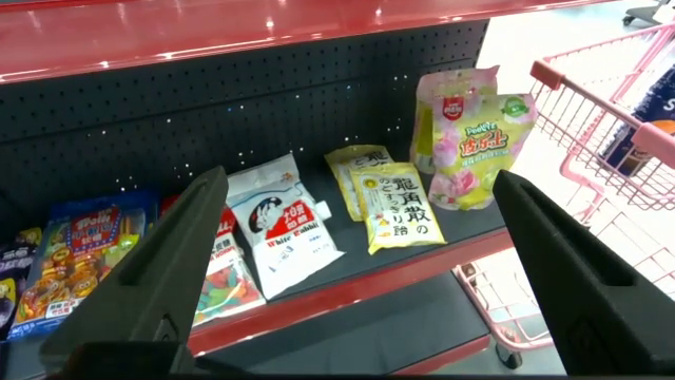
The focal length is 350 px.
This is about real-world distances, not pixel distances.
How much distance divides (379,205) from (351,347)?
434 millimetres

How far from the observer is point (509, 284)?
94.4 cm

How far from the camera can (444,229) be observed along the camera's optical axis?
61.0 cm

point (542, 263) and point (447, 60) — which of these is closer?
point (542, 263)

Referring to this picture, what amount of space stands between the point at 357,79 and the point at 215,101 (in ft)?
0.845

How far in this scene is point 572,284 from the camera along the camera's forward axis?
0.087 meters

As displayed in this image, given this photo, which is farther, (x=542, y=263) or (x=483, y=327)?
(x=483, y=327)

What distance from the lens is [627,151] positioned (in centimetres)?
53.2

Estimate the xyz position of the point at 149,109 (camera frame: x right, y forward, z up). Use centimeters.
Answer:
(-30.1, 55.1, 14.1)

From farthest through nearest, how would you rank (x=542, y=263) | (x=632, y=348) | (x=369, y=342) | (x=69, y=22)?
(x=369, y=342), (x=69, y=22), (x=542, y=263), (x=632, y=348)

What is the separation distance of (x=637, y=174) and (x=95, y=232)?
0.853 meters

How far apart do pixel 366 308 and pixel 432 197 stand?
1.346 feet

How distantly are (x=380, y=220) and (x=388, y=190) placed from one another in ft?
0.239

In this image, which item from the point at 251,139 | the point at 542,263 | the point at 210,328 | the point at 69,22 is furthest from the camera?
the point at 251,139

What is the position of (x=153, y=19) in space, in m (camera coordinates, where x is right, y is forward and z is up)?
(-0.112, 0.209, 0.109)

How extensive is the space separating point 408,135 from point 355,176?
201mm

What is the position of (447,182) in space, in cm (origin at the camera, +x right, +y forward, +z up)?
(19.3, 60.5, 2.6)

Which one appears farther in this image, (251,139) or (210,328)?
(251,139)

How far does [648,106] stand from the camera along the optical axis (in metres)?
0.511

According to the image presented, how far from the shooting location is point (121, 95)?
52.4cm

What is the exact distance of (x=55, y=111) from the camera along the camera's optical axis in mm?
506

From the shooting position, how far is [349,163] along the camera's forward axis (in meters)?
0.694

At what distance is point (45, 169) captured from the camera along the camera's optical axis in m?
0.551
